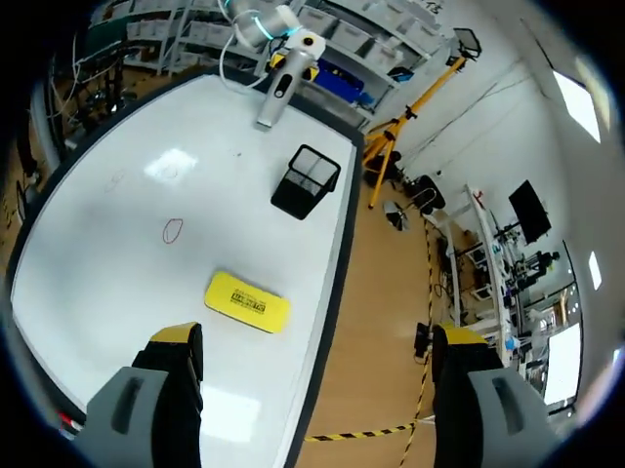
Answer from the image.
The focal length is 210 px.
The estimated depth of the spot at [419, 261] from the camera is 1.91 metres.
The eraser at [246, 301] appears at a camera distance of 0.24 metres.
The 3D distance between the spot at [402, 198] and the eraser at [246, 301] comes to 2.42 metres.
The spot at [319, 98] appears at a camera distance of 1.74 metres.
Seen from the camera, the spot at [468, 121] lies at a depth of 1.69 metres.
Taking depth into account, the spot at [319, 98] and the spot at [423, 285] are 2.13 metres apart.
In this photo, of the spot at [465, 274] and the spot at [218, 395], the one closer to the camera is the spot at [218, 395].
